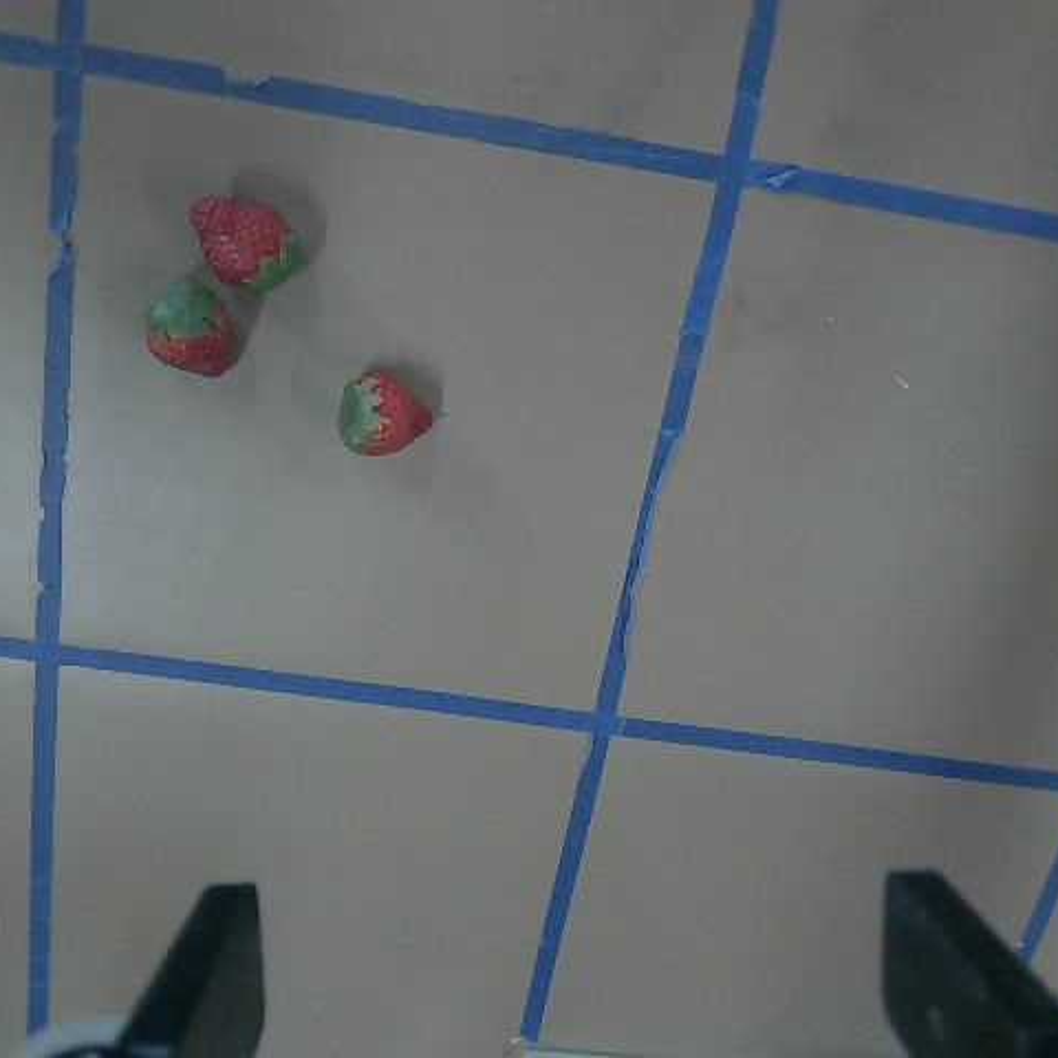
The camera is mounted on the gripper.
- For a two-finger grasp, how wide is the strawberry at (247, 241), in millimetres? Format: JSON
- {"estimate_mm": 30}
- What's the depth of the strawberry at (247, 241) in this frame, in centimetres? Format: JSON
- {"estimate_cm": 36}
